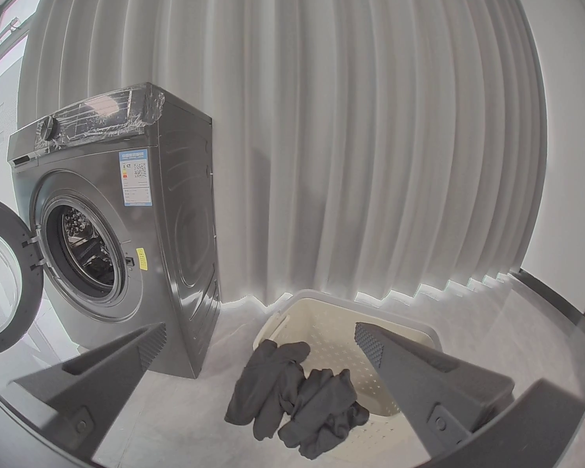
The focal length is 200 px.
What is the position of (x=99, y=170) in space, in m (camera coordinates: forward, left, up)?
(0.286, 0.385, 0.127)

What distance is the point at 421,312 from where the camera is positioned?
0.958 m

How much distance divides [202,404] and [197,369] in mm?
115

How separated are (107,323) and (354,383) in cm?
79.4

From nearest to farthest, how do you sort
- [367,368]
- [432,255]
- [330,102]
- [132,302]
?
[132,302]
[367,368]
[330,102]
[432,255]

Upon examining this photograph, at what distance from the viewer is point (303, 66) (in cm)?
63.8

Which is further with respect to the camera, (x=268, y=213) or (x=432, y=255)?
(x=432, y=255)

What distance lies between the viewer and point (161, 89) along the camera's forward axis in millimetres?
290

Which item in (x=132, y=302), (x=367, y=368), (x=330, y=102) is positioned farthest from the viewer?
(x=330, y=102)

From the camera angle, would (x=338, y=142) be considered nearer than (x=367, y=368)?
No

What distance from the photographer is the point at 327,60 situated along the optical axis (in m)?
0.597

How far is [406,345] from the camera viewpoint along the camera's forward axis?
2.90 inches

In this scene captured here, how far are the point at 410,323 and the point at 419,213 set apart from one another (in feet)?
2.041

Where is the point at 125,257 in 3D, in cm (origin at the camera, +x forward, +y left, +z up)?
(36.8, 37.5, -6.0)

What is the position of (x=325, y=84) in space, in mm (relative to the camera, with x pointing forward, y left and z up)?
(636, -138, 538)

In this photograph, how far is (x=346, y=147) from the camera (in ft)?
2.514

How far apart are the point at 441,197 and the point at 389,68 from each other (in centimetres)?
60.1

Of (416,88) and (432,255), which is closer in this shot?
(416,88)

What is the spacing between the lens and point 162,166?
33.9 cm

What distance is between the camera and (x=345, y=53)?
592 millimetres

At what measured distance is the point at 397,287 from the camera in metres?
1.059

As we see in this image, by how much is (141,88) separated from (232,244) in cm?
66.4

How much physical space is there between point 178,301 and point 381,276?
908mm
